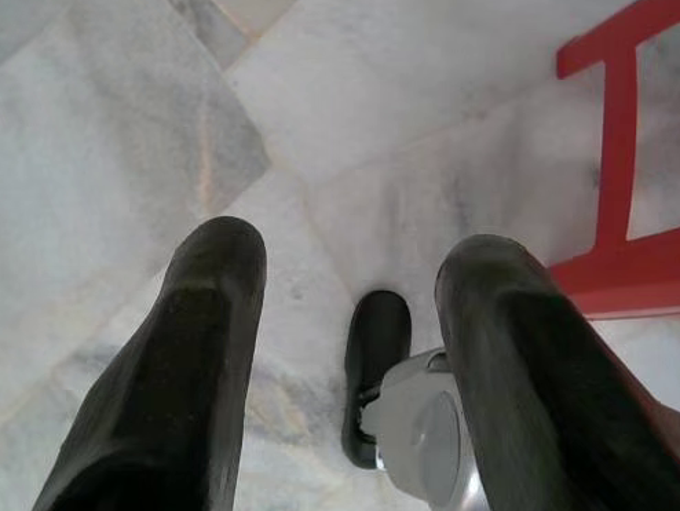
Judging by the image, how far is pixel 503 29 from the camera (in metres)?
0.696

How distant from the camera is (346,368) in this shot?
64.4 cm

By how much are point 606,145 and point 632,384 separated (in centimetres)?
58.0

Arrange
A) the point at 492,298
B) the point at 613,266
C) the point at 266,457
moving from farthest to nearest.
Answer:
the point at 266,457
the point at 613,266
the point at 492,298

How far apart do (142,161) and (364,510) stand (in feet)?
1.573

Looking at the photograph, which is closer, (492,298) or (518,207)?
(492,298)

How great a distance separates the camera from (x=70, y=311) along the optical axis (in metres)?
0.650

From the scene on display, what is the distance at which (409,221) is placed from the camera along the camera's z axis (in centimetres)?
67.0

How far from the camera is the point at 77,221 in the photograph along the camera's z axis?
0.656m

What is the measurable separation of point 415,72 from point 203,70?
25.9cm

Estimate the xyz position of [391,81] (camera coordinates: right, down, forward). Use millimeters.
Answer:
(61, -211, 682)

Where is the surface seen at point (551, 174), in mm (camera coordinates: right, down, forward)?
(251, -97, 684)

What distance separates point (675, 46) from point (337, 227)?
47.3cm

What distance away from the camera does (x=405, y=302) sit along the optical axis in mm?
654

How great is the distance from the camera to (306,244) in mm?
663

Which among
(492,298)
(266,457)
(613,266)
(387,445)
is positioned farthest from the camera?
(266,457)

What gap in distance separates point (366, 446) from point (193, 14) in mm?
547

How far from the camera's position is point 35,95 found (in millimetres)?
664

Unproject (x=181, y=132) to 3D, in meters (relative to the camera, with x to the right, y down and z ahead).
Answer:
(-0.193, -0.148, 0.665)

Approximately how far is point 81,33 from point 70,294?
321 millimetres

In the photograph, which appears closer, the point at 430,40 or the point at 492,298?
the point at 492,298

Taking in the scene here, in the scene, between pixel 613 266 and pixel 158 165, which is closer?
pixel 613 266

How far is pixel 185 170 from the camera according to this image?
26.10 inches
